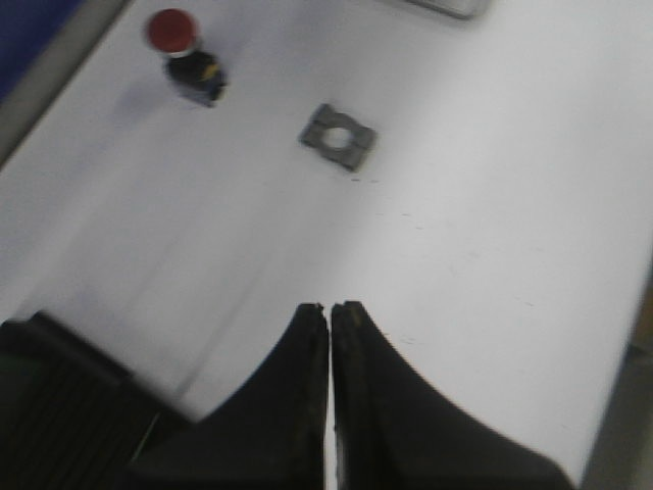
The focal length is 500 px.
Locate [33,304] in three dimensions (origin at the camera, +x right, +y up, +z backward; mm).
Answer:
(-222, -62, -381)

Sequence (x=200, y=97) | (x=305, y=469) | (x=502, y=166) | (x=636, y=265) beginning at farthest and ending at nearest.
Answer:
(x=200, y=97), (x=502, y=166), (x=636, y=265), (x=305, y=469)

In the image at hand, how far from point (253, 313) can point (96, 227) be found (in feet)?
0.487

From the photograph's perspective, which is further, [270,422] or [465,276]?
[465,276]

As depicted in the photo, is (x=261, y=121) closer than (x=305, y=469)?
No

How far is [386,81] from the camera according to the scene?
429 mm

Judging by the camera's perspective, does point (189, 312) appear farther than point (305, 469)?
Yes

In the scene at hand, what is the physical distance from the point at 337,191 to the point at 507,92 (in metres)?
0.164

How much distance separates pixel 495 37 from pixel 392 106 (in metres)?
0.112

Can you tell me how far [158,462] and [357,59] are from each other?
1.379ft

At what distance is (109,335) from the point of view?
1.207 feet

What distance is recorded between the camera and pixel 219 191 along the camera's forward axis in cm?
40.3

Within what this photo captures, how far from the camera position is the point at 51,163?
1.393 ft

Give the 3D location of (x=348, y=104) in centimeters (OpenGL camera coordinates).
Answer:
(1.8, 9.9, -42.3)

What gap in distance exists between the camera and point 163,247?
0.389 metres

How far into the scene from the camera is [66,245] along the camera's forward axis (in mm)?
396

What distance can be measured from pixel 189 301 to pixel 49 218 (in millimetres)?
140

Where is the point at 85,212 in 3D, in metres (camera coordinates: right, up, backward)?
(-0.195, 0.008, -0.406)

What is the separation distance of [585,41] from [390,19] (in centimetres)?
16.6

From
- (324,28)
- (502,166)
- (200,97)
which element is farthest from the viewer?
(324,28)

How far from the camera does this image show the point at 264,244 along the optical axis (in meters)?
0.383

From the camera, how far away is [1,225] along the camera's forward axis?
407 millimetres

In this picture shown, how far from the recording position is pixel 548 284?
35.4 centimetres
